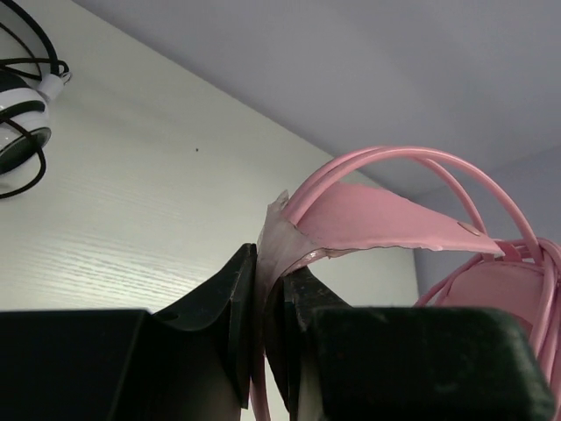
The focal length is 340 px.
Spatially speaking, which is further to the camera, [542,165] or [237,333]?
[542,165]

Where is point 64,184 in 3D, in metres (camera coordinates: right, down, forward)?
(-0.230, -0.032, 0.358)

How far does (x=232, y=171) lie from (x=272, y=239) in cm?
41.2

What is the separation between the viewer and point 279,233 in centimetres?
12.2

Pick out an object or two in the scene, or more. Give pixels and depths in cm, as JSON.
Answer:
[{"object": "headband strap", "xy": [377, 220], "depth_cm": 12.5}, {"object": "black-and-white headphones", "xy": [16, 132], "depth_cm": 26.9}]

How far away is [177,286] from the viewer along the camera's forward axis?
0.410 meters

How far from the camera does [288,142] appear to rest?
63.4 cm

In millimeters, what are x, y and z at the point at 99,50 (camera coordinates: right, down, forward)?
(-233, -209, 430)

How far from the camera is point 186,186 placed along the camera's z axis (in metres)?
0.459

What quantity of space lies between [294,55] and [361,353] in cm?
53.3

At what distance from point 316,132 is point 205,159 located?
0.259 meters

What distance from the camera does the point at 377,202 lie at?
0.132 m

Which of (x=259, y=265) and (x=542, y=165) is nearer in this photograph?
(x=259, y=265)

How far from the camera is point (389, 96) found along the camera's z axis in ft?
1.881

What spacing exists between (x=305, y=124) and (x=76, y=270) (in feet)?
1.479

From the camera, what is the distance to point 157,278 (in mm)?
396

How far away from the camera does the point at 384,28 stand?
1.510 ft

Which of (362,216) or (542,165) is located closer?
(362,216)
